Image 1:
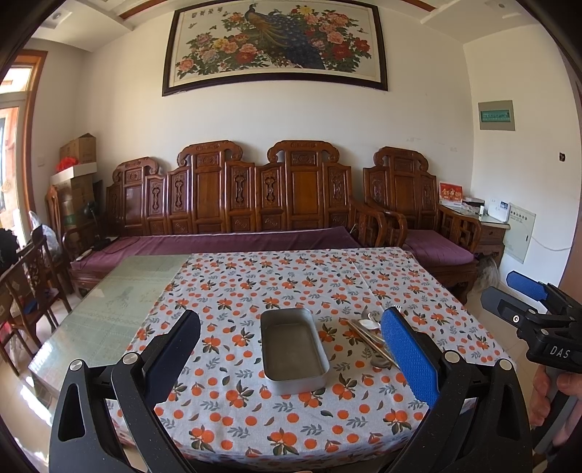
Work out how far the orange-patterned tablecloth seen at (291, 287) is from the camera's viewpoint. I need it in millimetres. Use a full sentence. The orange-patterned tablecloth seen at (291, 287) lies at roughly 716 millimetres from the camera.
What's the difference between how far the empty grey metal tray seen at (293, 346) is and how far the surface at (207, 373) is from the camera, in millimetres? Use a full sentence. The difference in camera distance, the empty grey metal tray seen at (293, 346) minus the surface at (207, 373), is 86 millimetres.
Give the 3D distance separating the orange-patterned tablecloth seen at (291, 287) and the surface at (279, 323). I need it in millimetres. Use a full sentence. The straight-line distance between the orange-patterned tablecloth seen at (291, 287) and the surface at (279, 323) is 185 millimetres.
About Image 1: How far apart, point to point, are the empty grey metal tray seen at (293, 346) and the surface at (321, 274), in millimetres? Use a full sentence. The direct distance between the empty grey metal tray seen at (293, 346) and the surface at (321, 274) works out to 353 millimetres.
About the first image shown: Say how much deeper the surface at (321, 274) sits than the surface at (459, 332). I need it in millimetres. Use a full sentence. The additional distance from the camera to the surface at (321, 274), beyond the surface at (459, 332), is 335 millimetres.
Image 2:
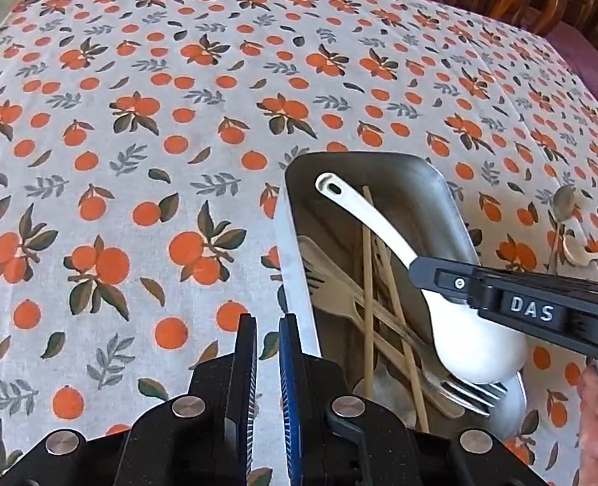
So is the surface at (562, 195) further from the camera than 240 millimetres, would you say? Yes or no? Yes
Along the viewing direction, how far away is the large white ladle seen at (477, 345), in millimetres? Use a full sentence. The range from the camera to the large white ladle seen at (477, 345) is 205 millimetres.
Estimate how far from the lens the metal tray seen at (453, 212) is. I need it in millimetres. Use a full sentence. The distance between the lens and the metal tray seen at (453, 212) is 276 millimetres.
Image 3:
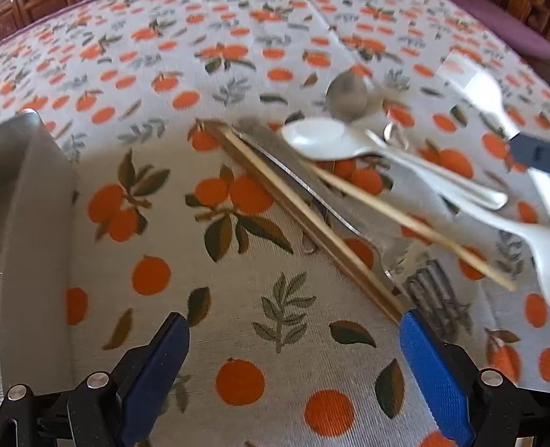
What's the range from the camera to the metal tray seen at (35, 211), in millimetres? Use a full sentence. In this image, the depth of the metal tray seen at (35, 211) is roughly 122 millimetres.
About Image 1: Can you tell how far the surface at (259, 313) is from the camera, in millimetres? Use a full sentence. Measured from the camera, the surface at (259, 313) is 595 millimetres away.
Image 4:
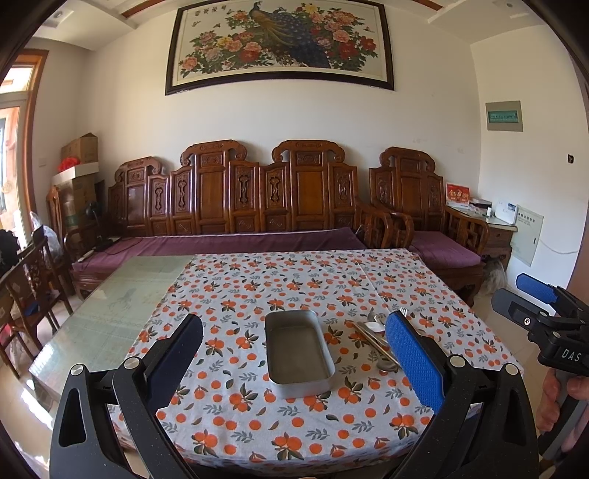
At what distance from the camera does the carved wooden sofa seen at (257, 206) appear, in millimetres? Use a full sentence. Looking through the camera, the carved wooden sofa seen at (257, 206) is about 1556 millimetres away.
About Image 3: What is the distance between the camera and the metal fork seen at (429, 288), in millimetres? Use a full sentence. The image puts the metal fork seen at (429, 288) at a depth of 141 millimetres.
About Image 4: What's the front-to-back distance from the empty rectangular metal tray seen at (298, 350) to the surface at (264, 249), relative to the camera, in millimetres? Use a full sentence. The range offset of the surface at (264, 249) beyond the empty rectangular metal tray seen at (298, 350) is 804 millimetres.
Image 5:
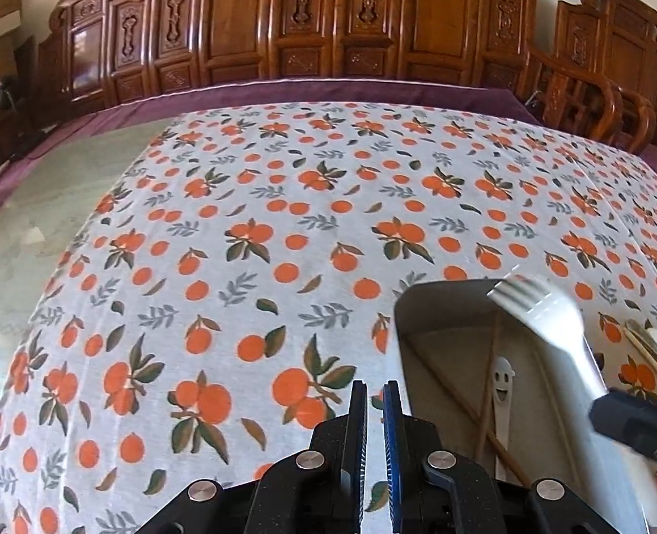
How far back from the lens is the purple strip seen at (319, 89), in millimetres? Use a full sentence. The depth of the purple strip seen at (319, 89) is 962 millimetres.
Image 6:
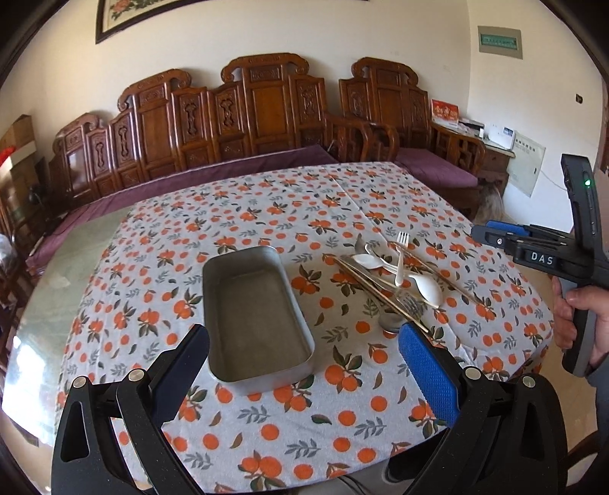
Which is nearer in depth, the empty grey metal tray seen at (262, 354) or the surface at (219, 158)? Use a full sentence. Measured from the camera, the closer of the empty grey metal tray seen at (262, 354) and the surface at (219, 158) is the empty grey metal tray seen at (262, 354).
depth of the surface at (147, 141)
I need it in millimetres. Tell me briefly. The scene depth at the surface at (147, 141) is 1057 millimetres.
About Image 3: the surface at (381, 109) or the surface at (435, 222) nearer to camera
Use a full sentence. Of the surface at (381, 109) and the surface at (435, 222), the shallower in depth is the surface at (435, 222).
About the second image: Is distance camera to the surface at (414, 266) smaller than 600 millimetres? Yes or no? Yes
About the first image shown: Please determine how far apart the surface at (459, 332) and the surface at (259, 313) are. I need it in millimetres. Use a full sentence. The distance separating the surface at (459, 332) and the surface at (259, 313) is roughly 576 millimetres.
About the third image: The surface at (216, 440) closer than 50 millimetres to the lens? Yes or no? No
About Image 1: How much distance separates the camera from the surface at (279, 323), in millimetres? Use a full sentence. Relative to the camera, the surface at (279, 323) sits at a depth of 544 millimetres.
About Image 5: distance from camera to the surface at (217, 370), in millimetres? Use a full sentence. The camera sees the surface at (217, 370) at a depth of 226 millimetres.
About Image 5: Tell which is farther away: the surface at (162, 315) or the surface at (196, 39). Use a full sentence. Measured from the camera, the farther of the surface at (162, 315) and the surface at (196, 39) is the surface at (196, 39).
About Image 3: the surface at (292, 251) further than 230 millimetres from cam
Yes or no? No
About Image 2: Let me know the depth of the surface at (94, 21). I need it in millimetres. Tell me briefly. The surface at (94, 21) is at a depth of 411 millimetres.
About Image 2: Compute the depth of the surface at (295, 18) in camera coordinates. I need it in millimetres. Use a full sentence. The camera sees the surface at (295, 18) at a depth of 480 millimetres.
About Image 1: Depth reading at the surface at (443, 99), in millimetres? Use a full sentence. From the lens, the surface at (443, 99) is about 1354 millimetres away.
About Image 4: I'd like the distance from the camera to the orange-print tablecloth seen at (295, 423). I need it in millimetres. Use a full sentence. By my estimate, the orange-print tablecloth seen at (295, 423) is 308 millimetres from the camera.
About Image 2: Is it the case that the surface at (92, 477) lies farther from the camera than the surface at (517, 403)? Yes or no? No
